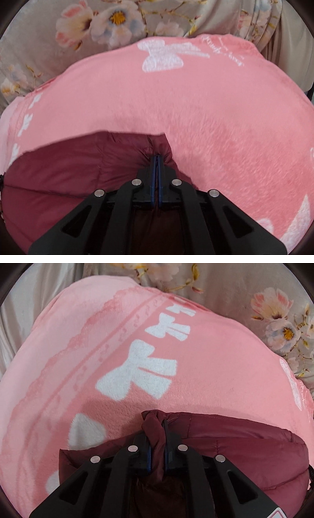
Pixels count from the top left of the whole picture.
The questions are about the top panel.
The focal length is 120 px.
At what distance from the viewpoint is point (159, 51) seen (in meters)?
0.347

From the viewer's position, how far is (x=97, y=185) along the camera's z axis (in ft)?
0.398

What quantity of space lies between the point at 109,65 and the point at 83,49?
21.9 cm

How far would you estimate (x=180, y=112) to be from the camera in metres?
0.178

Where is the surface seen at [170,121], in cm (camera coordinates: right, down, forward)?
(2.0, -0.8, 17.0)

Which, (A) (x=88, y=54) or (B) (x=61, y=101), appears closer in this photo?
(B) (x=61, y=101)

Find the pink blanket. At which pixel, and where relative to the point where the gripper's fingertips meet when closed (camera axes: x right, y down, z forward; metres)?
[216,117], offset (0.086, -0.051, 0.033)

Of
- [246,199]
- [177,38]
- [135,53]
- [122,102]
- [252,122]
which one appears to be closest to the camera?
[246,199]

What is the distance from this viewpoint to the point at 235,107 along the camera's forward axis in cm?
16.8

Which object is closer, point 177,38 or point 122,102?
point 122,102

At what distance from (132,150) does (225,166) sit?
116mm

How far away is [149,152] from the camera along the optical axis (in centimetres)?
13.9

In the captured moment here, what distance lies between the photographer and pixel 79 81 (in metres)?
0.294

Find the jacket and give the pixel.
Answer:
(68,173)

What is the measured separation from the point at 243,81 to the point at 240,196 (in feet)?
0.784

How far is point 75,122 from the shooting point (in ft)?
0.678

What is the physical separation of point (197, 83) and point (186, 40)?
34.4 centimetres

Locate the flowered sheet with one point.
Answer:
(48, 51)

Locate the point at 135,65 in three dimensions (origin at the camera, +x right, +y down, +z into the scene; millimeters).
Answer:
(-56, -168, 292)

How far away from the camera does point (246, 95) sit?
182 mm
